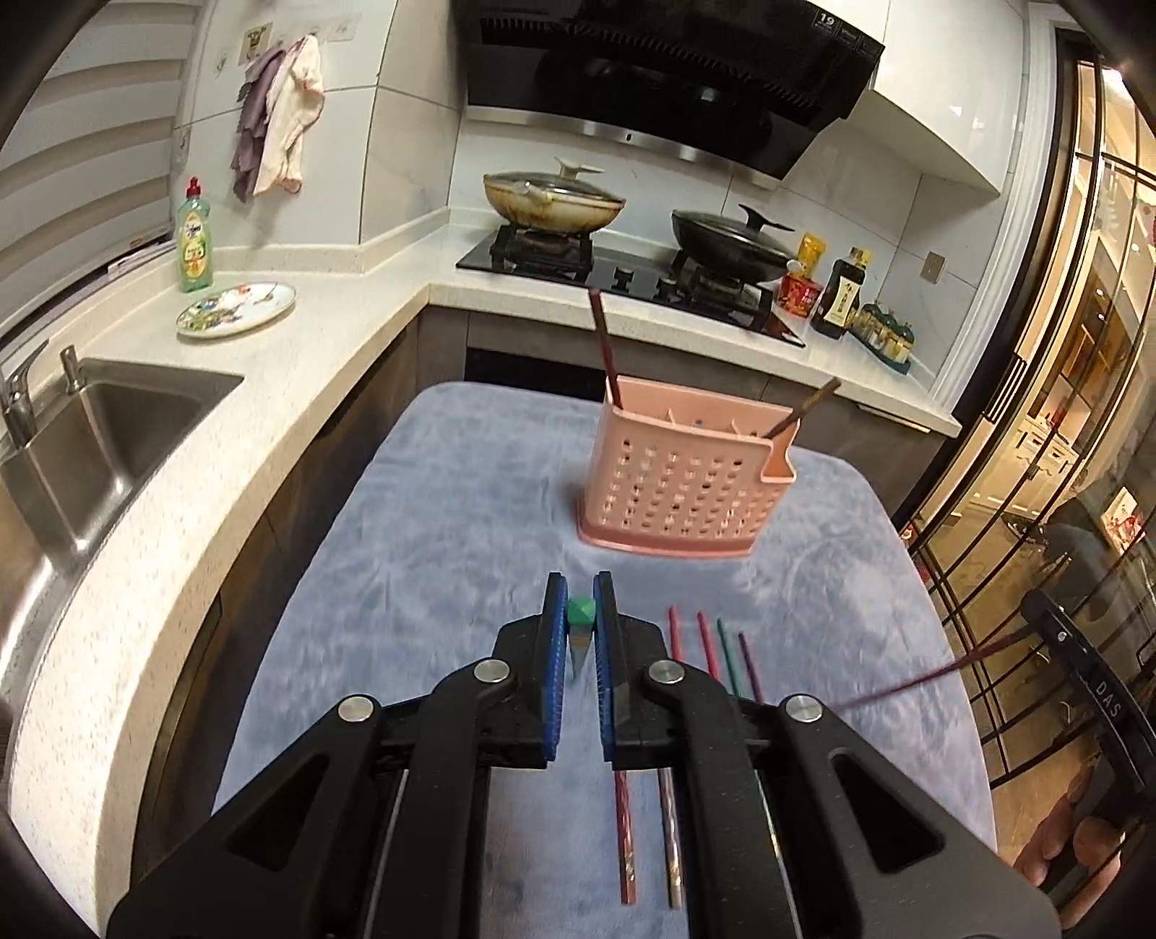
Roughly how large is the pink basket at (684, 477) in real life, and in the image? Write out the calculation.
Physical size: about 15.8 cm
Opposite edges: (674, 556), (706, 392)
Size in the image = sqrt((706 - 674)^2 + (556 - 392)^2) = 167 px
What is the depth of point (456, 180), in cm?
105.1
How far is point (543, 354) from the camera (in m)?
0.799
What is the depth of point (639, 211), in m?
1.119
